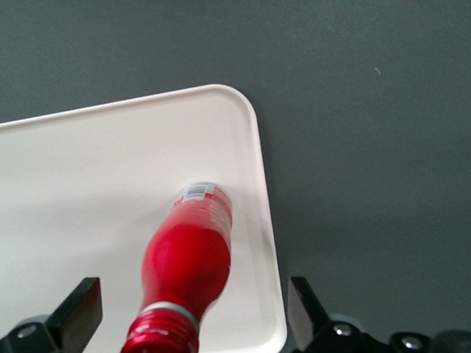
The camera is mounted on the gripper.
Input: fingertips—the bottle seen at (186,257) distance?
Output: About 1.9 centimeters
